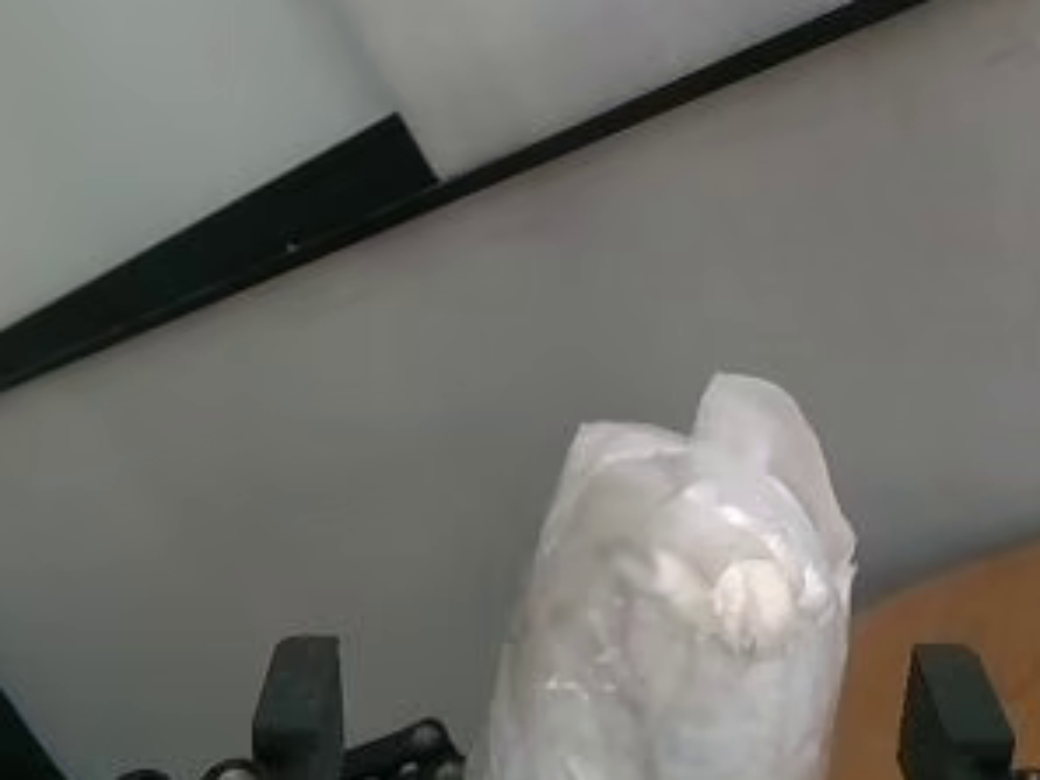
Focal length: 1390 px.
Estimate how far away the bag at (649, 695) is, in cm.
18.8
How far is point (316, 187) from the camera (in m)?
0.861
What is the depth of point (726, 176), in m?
0.645
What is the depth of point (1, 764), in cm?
217.1
